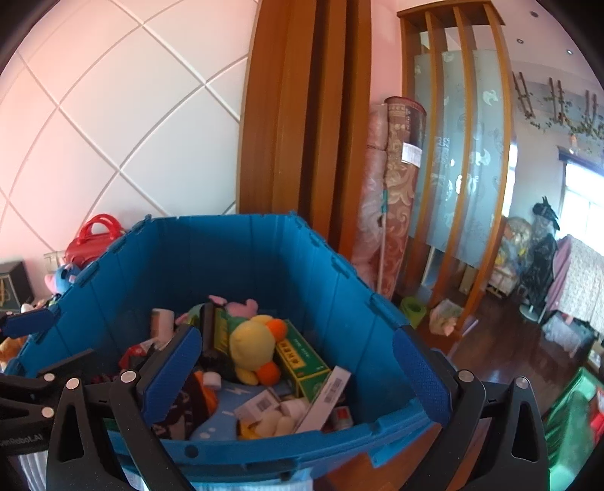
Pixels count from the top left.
Measure how far pixel (x=160, y=336) and pixel (x=269, y=360) are from each other. In centimeters, please. Just the number.

24.0

What is the distance between the camera and pixel (x=430, y=369), in centimeters? Just the number.

7.0

depth from camera for pixel (x=210, y=150)
In centimeters, please. Just the number.

70.5

Can you tell how far pixel (x=284, y=137) is from the camera, in centimeters? Just the number.

67.6

Checking: how far is pixel (x=424, y=268) from pixel (x=284, y=137), in centimeters? Just the number.

106.8

Give me the depth of pixel (x=160, y=336). In centimeters, please. Just the number.

38.8

Given pixel (x=184, y=272) and pixel (x=424, y=268), return the one closer to the camera.

pixel (x=184, y=272)

I need the actual distance from pixel (x=430, y=369) to pixel (x=184, y=272), not the on-screen one. In centimeters, please. Just the number.

62.4

